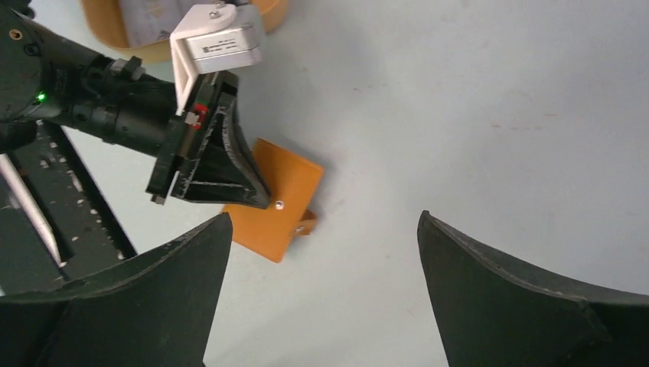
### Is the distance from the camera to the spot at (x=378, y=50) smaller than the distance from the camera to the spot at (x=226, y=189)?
No.

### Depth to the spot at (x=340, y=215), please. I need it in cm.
~34.1 centimeters.

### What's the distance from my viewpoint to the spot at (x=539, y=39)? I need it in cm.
~34.3 centimeters.

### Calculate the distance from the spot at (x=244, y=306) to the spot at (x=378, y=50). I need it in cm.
~29.9 centimeters.

